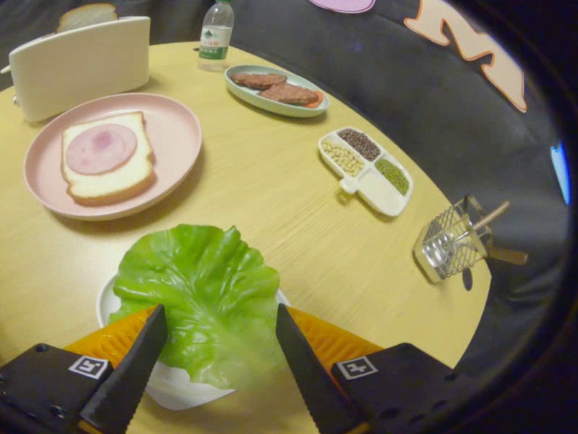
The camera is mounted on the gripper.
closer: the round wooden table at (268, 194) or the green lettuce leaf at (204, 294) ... The green lettuce leaf
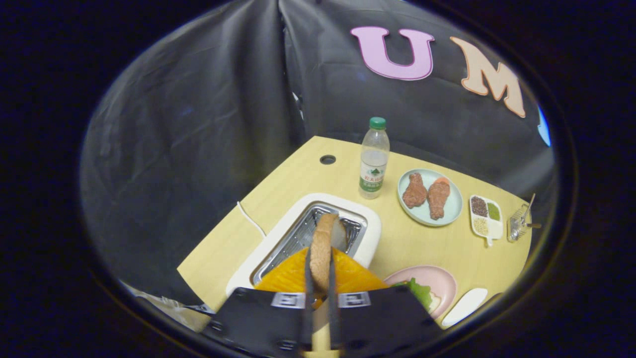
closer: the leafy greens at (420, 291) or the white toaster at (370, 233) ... The white toaster
